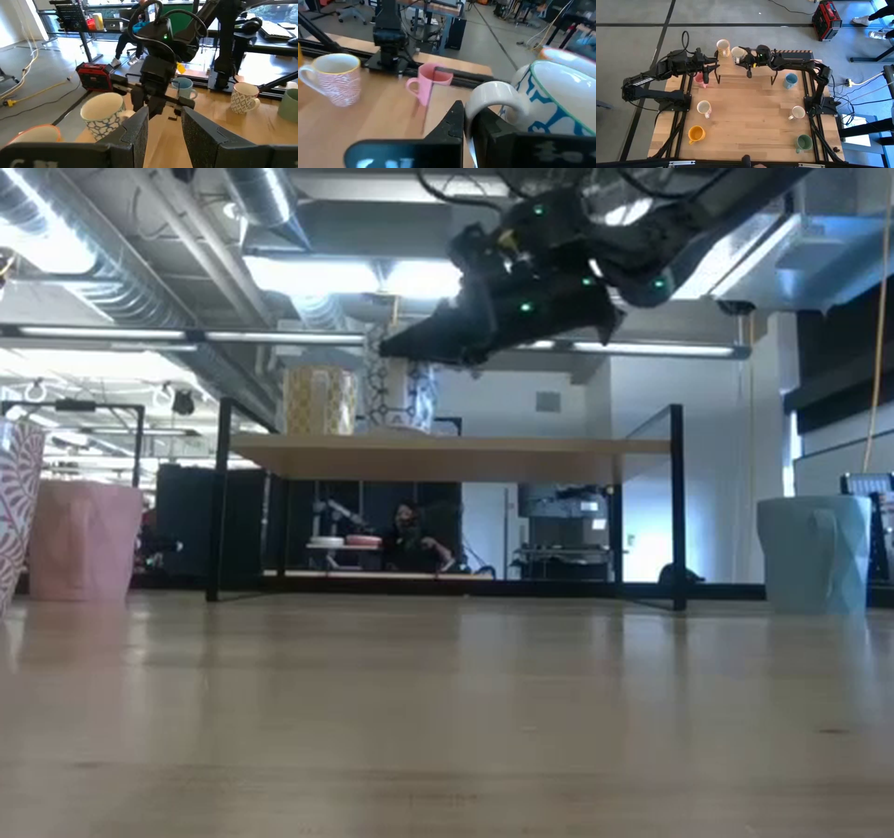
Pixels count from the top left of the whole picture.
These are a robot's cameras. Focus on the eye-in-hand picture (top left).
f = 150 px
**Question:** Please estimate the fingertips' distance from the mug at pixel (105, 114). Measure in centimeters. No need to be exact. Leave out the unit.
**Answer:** 24

